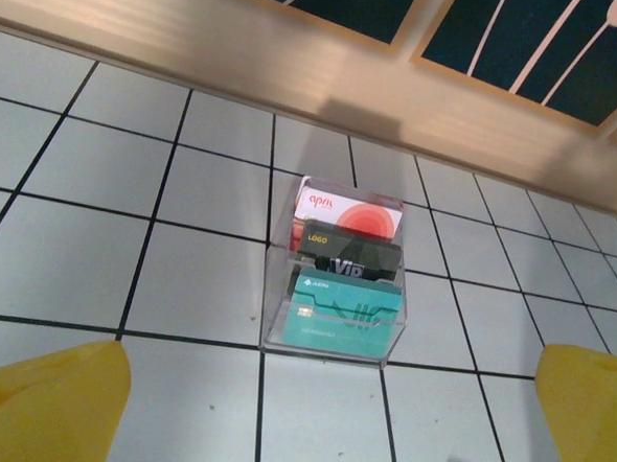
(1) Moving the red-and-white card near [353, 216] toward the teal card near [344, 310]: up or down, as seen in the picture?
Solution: down
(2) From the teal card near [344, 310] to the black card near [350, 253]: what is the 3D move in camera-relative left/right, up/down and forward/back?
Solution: right by 0.6 centimetres, up by 4.1 centimetres, forward by 2.2 centimetres
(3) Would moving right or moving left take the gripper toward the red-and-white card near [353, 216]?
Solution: right
